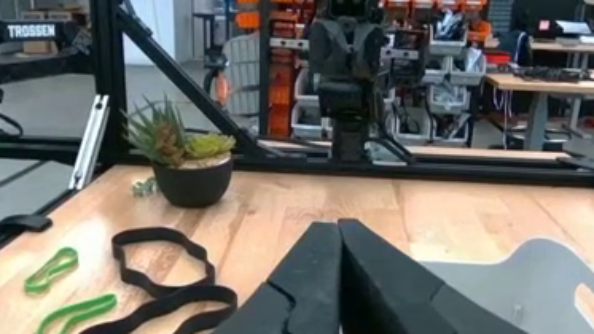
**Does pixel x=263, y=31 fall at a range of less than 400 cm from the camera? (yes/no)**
yes

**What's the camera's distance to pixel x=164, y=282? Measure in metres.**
Pixel x=164, y=282 sits about 0.46 m away.

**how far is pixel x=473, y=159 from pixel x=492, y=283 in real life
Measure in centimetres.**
Approximately 45 cm.

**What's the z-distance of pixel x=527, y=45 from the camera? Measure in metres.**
It's roughly 3.41 m from the lens.

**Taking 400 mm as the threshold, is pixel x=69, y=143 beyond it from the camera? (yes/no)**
yes

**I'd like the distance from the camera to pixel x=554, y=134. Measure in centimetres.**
351 cm, roughly.

